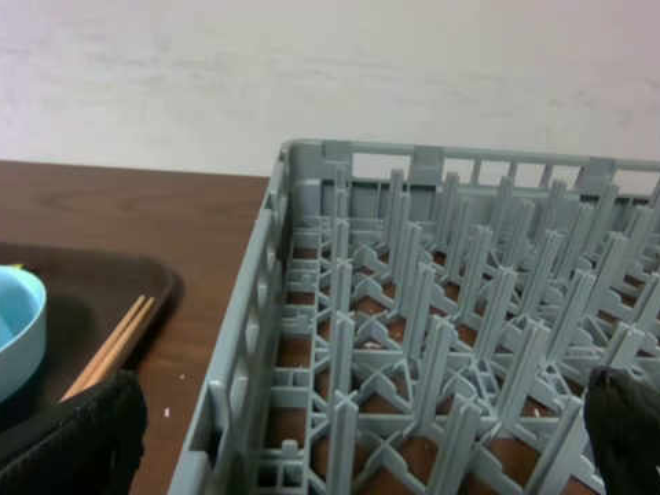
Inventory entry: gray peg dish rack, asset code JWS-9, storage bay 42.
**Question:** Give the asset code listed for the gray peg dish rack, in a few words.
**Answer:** JWS-9

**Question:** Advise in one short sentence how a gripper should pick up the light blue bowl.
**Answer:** Grip the bowl gently by its rim and keep it level while lifting.

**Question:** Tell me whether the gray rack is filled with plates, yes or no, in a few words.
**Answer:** No, it is empty.

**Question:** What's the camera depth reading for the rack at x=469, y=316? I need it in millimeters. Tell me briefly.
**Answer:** Roughly 357 mm.

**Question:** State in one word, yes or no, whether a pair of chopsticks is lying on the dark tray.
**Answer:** Yes

